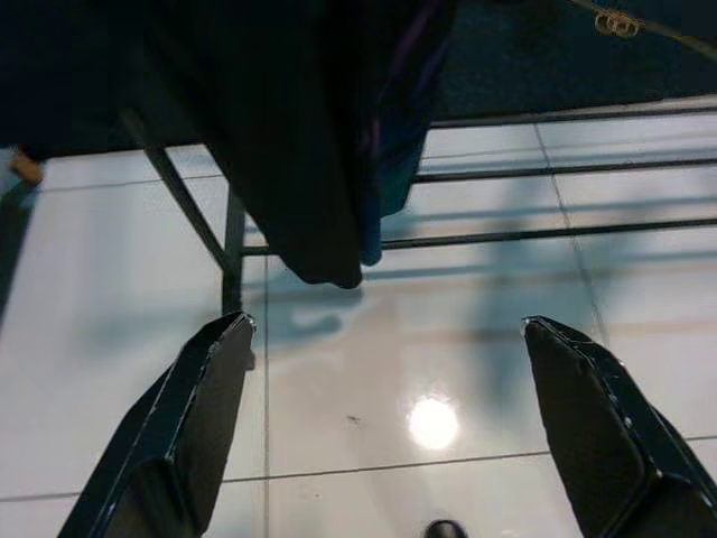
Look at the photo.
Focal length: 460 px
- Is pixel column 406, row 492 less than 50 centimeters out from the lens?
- No
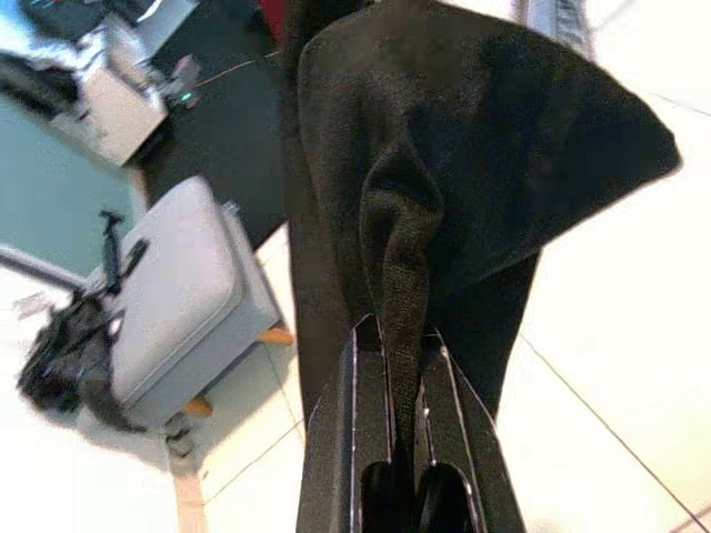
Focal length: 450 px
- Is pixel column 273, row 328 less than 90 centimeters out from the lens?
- No
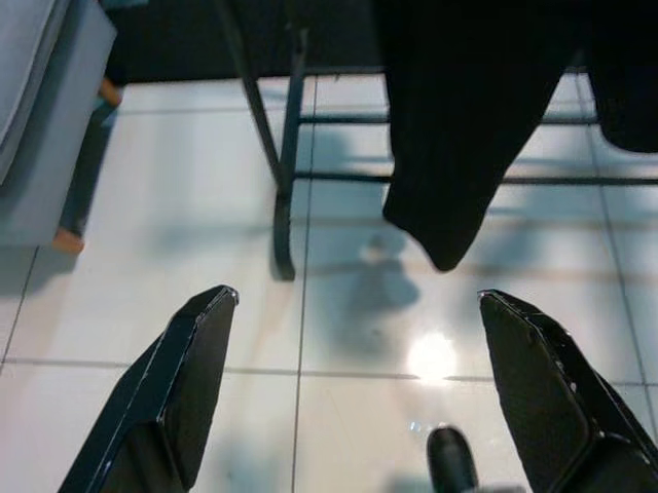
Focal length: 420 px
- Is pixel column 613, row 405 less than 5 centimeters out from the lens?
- No
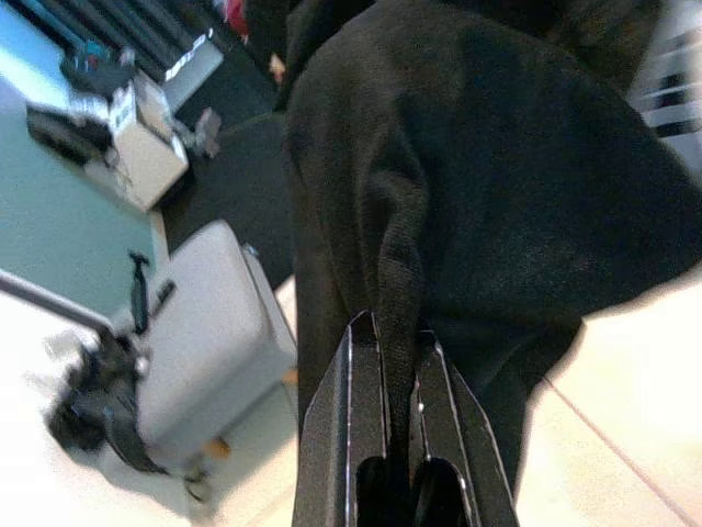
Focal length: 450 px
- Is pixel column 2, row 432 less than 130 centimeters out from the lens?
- Yes
